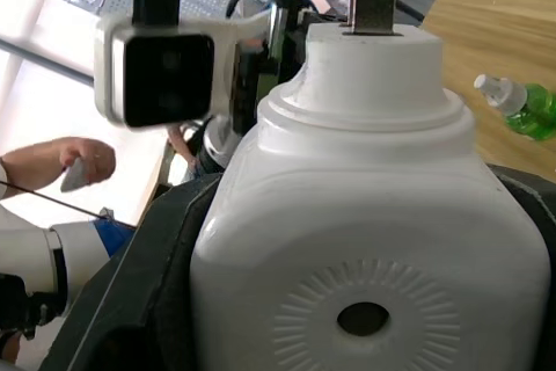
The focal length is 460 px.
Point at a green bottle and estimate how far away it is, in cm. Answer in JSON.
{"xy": [534, 113], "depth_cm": 37.7}
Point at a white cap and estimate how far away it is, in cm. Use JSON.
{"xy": [505, 95], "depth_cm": 37.6}
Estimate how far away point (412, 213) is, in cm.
6.5
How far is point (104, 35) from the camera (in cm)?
16.9
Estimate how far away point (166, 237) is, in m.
0.071
